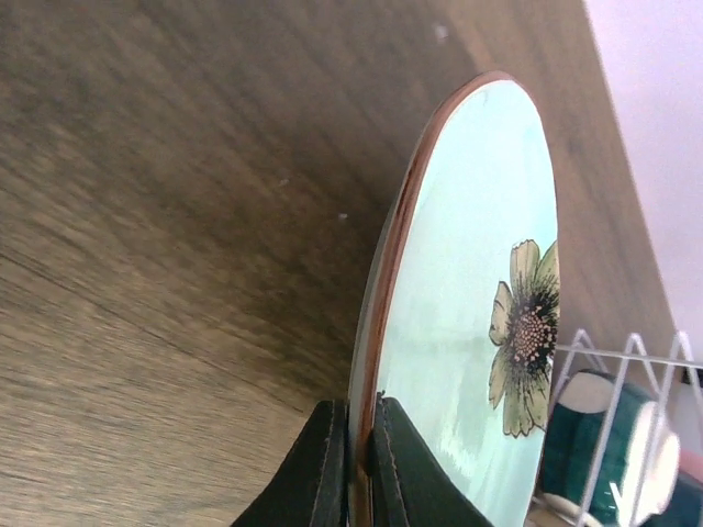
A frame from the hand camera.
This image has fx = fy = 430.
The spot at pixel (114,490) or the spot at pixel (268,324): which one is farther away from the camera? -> The spot at pixel (268,324).
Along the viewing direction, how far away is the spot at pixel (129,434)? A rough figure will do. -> 5 inches.
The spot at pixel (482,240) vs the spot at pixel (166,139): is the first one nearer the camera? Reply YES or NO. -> NO.
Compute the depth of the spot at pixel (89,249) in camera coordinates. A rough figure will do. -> 4 inches.
